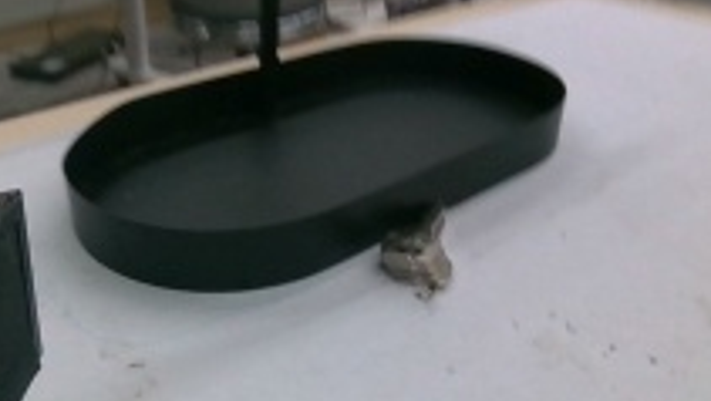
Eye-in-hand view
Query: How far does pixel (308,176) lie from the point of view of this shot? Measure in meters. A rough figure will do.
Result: Around 0.39 meters.
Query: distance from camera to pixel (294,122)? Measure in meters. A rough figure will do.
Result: 0.45 meters from the camera.
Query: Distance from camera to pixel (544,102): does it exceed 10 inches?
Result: yes
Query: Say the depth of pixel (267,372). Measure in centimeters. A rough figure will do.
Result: 26 centimeters or so.
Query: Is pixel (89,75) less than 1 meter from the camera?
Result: no
